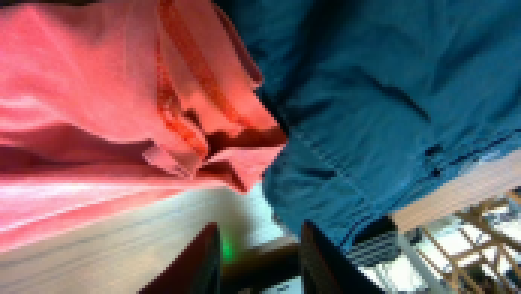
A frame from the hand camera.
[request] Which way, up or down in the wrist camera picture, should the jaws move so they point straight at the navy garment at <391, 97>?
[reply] Up
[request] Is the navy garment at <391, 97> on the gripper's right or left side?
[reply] Right
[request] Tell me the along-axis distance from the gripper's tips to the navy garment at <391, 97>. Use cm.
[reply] 7.5 centimeters
